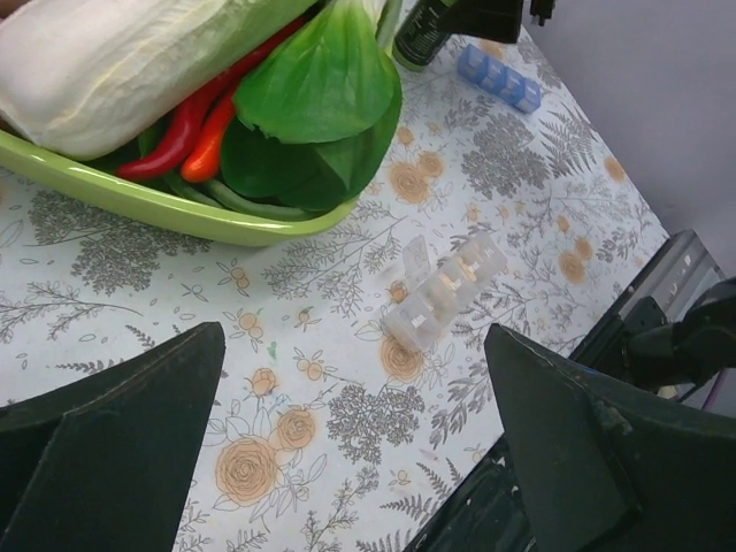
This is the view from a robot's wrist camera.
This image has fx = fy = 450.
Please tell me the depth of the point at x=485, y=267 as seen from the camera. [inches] 16.6 inches
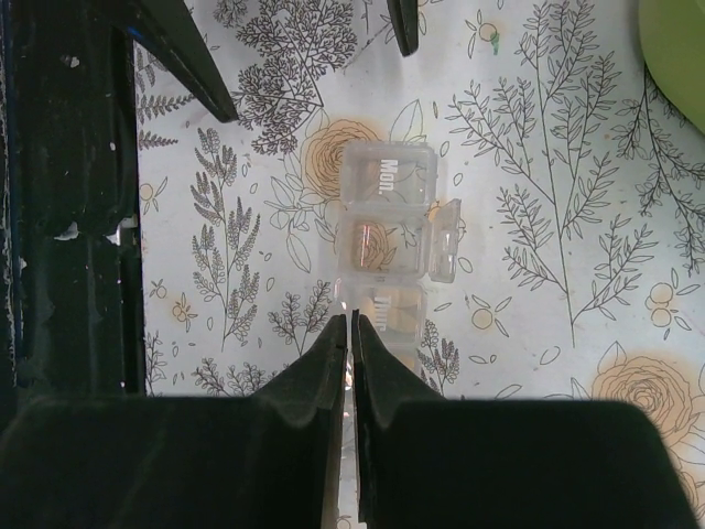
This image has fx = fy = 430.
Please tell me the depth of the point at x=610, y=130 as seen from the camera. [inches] 7.5 inches
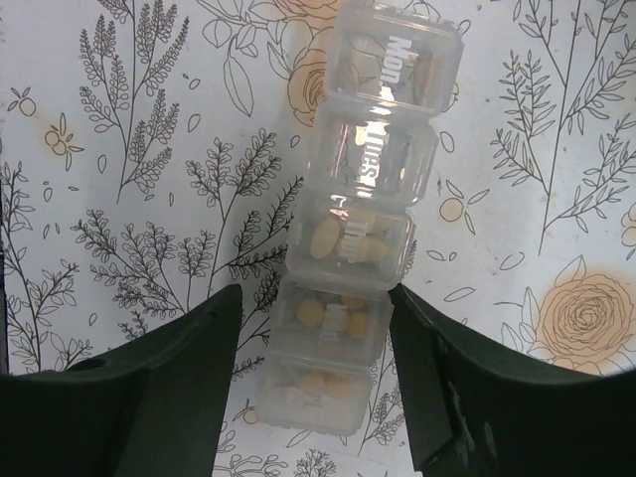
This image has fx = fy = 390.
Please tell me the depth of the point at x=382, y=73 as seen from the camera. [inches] 5.2 inches
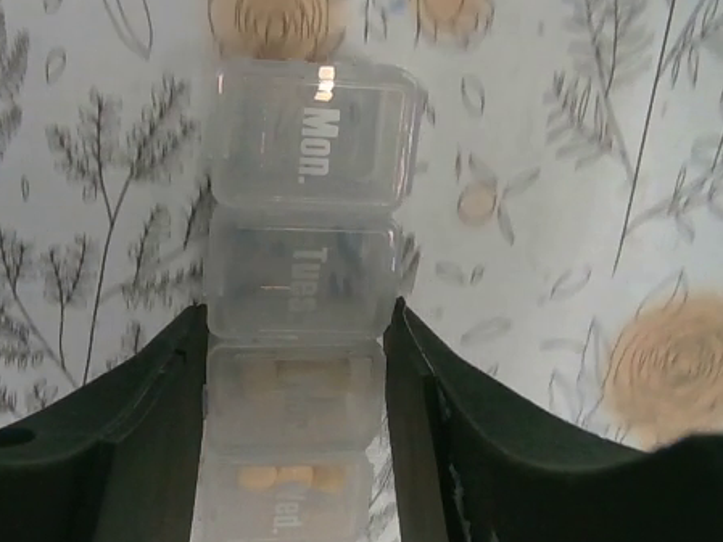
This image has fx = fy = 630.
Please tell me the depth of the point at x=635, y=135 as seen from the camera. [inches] 6.0 inches
